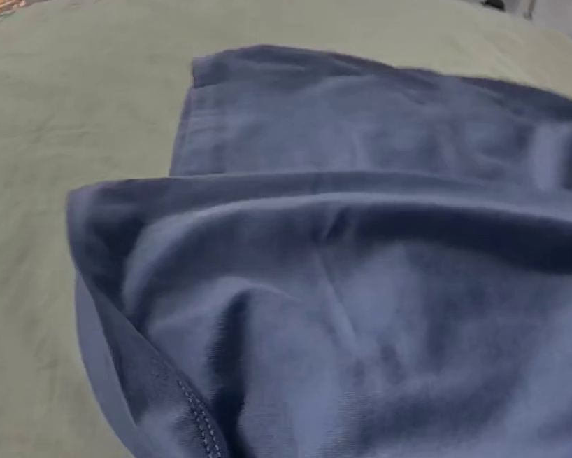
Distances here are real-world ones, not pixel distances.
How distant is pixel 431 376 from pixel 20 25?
0.746 metres

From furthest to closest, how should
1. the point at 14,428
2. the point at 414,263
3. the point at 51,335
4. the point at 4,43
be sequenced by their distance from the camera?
the point at 4,43 → the point at 414,263 → the point at 51,335 → the point at 14,428

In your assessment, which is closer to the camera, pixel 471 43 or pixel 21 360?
pixel 21 360

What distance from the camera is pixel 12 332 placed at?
11.3 centimetres

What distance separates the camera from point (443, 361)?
11.2 cm

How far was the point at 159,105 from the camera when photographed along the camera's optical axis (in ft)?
0.780

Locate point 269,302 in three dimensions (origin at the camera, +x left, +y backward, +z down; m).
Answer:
(0.005, -0.122, 0.023)

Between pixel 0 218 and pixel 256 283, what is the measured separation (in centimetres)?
13.3

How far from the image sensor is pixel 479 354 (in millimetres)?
116

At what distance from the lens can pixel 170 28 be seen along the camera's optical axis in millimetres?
385

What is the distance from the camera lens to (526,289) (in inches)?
5.34

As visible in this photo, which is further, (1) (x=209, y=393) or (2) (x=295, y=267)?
(2) (x=295, y=267)

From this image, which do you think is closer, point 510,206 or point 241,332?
point 241,332

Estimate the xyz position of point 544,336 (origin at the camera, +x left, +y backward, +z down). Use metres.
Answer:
(-0.094, -0.122, 0.032)

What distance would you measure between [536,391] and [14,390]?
6.66 inches

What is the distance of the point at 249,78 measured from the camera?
24.4cm

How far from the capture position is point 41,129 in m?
0.222

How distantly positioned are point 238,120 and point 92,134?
0.086 m

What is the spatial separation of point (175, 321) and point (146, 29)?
38.9 cm

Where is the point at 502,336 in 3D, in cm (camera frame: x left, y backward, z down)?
(-7.5, -12.2, 3.2)

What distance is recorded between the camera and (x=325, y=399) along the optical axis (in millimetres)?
102

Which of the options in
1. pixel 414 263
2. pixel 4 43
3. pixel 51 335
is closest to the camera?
pixel 51 335

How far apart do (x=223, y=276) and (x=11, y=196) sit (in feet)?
0.425
